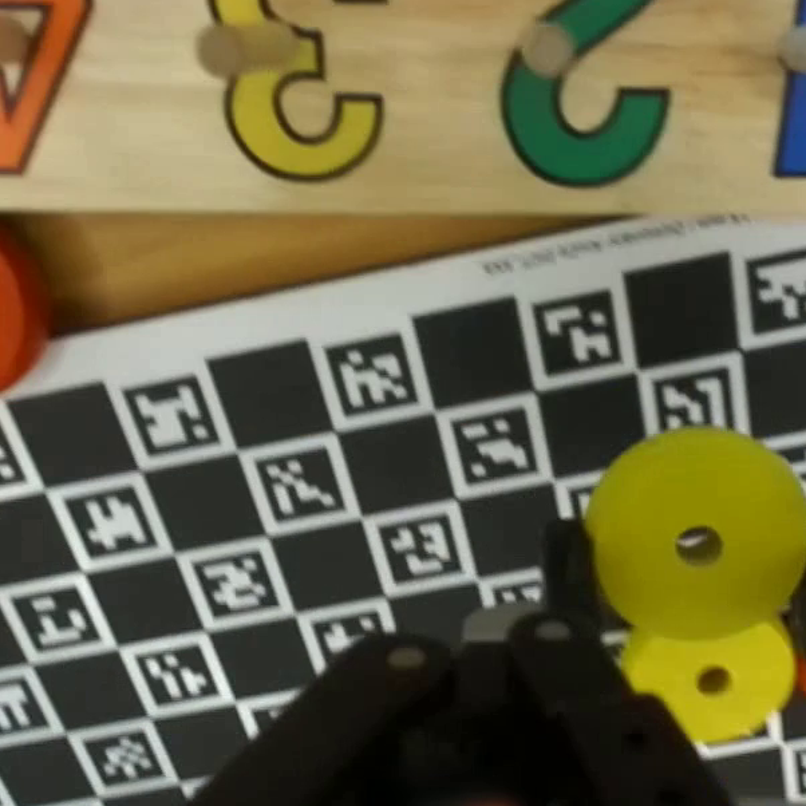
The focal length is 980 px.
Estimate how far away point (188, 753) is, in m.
0.226
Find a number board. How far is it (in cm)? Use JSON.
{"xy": [447, 123], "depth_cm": 15.7}
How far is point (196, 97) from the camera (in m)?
0.154
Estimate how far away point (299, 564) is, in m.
0.205
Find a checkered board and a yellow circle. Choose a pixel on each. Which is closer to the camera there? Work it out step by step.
Checkered board: pixel (352, 445), depth ≈ 19.3 cm
Yellow circle: pixel (694, 497), depth ≈ 15.4 cm
Comparison: 15.4 < 19.3
Answer: yellow circle
